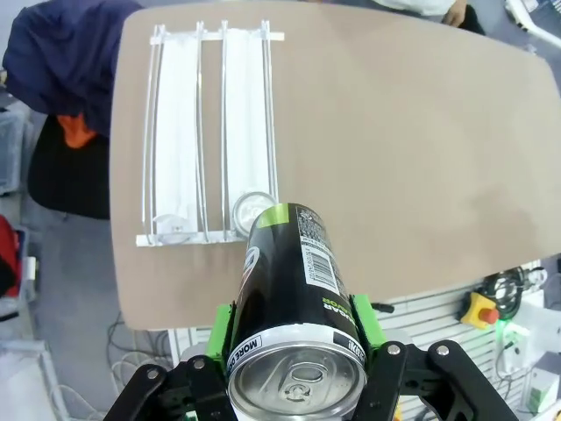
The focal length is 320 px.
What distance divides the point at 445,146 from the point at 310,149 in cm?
28.5

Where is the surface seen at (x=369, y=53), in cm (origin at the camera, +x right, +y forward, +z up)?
(17.5, 56.2, 32.3)

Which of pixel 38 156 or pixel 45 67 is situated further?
pixel 38 156

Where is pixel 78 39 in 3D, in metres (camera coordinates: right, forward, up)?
(-0.562, 0.657, 0.489)

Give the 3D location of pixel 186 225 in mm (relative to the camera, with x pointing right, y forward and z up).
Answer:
(-148, 481, -16)

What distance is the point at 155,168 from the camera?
0.483 m

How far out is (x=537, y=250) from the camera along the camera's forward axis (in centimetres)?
59.7

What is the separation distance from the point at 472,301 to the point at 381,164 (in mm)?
433

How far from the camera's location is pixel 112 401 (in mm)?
1224

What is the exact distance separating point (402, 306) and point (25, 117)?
180.1cm

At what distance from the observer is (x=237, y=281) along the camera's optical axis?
495 mm

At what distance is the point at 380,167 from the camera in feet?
1.789

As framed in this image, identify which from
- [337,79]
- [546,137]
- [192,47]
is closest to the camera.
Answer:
[192,47]

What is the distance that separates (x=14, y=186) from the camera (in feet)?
3.624

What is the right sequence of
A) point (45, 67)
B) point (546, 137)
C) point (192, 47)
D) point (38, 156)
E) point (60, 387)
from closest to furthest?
point (192, 47)
point (546, 137)
point (45, 67)
point (38, 156)
point (60, 387)

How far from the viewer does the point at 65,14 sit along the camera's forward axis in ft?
1.998

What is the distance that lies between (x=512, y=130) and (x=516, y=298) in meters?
0.461

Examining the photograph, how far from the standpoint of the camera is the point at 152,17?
19.54 inches

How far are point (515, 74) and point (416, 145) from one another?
455 mm

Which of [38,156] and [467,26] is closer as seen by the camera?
[467,26]

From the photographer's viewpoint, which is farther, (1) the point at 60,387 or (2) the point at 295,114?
(1) the point at 60,387

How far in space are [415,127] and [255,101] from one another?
1.005 feet

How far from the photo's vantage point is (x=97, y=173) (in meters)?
0.940
